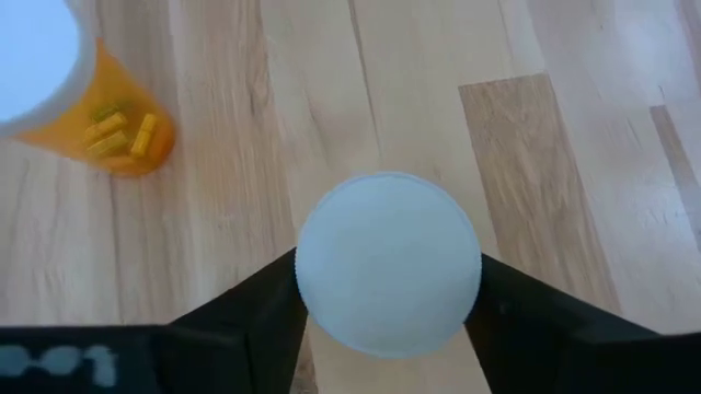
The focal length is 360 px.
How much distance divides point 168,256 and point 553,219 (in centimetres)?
17.0

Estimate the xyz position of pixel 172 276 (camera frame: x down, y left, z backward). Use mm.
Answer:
(32, 76, -149)

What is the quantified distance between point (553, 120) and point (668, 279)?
8.6cm

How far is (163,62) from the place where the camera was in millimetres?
169

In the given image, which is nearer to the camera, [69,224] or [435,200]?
[435,200]

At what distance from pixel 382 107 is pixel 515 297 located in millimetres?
116

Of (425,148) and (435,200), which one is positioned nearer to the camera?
(435,200)

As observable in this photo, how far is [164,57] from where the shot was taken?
0.556 feet

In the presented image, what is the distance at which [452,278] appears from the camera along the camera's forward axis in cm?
8.3

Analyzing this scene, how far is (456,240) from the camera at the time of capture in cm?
8.4

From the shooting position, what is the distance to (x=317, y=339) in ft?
0.478

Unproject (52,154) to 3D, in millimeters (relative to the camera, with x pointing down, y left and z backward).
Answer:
(-21, 136, -158)

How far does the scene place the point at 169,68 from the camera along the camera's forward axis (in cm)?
16.8

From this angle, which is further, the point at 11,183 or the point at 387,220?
the point at 11,183

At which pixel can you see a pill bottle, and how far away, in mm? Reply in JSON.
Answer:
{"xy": [388, 263], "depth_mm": 82}

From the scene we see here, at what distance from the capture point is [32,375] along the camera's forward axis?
0.036m

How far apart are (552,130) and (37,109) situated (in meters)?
0.194

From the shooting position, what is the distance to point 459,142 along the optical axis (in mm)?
164
